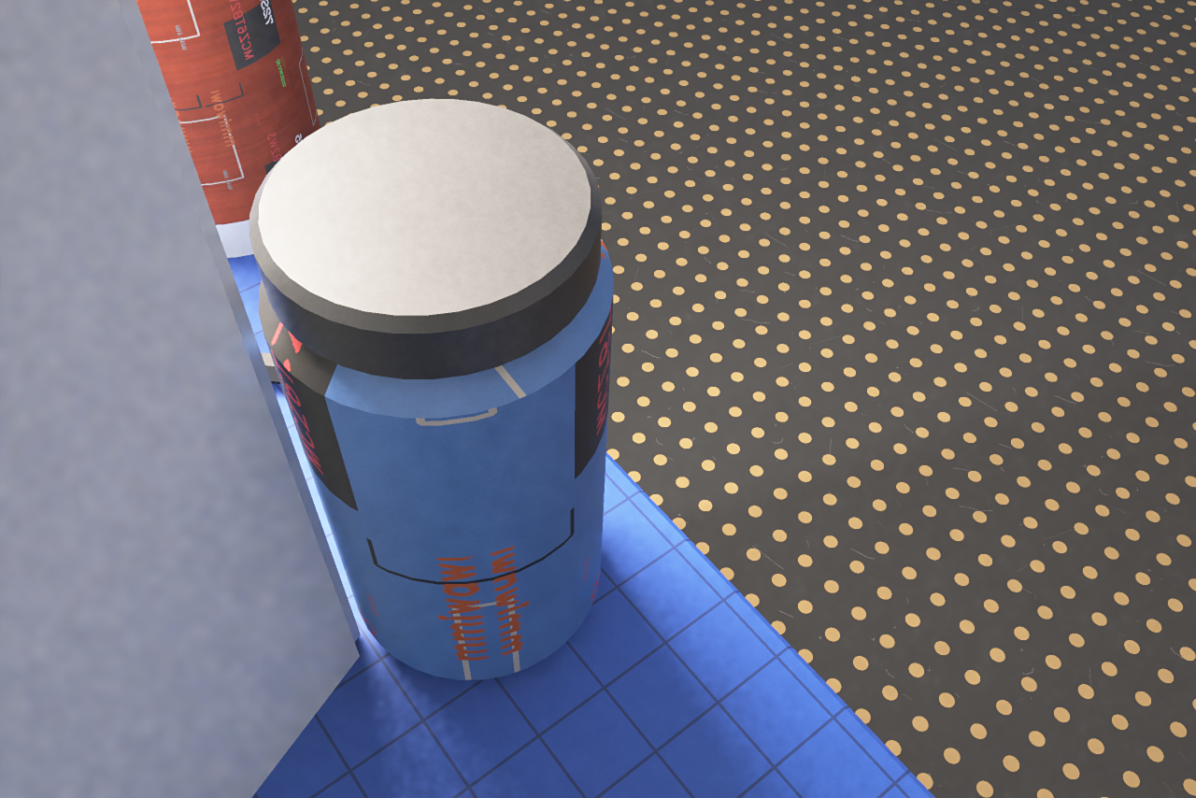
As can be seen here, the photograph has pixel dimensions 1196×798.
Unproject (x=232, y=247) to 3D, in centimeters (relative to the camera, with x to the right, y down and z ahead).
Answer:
(-12.5, -5.2, 35.1)

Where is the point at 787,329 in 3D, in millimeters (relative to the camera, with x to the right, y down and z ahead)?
(269, -99, 1458)

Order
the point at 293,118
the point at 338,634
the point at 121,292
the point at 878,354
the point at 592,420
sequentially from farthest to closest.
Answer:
the point at 878,354, the point at 293,118, the point at 338,634, the point at 592,420, the point at 121,292

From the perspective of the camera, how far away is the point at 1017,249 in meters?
1.573

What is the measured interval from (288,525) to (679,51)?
182.6cm

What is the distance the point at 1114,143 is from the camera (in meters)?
1.747

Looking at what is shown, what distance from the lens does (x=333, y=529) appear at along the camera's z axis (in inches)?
8.90

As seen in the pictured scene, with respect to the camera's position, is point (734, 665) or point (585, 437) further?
point (734, 665)

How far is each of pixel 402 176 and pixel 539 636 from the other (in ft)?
0.390

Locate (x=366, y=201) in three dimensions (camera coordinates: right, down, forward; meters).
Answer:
(-0.040, -0.034, 0.175)

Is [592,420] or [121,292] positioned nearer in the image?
[121,292]

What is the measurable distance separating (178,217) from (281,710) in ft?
0.440

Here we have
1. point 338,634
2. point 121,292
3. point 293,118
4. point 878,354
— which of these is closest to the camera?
point 121,292

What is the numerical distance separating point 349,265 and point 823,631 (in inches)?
42.57

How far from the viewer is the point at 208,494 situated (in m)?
0.178

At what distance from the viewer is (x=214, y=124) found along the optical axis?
1.030 ft

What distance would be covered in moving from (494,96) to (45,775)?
5.678 ft

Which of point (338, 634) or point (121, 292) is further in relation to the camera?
point (338, 634)

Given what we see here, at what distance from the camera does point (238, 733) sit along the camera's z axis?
0.222 m

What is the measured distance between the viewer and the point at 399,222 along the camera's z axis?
0.564ft

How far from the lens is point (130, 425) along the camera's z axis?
0.154m

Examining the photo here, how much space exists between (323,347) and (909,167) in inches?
65.67

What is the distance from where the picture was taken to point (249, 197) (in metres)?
0.338
